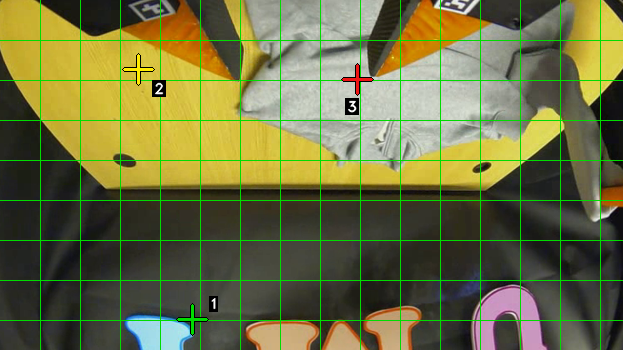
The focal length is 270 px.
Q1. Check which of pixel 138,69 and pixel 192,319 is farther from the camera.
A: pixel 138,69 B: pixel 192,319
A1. B

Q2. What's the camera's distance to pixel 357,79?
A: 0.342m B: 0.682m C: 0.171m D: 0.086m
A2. A

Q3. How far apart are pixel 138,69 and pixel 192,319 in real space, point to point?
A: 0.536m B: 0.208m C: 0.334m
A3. A

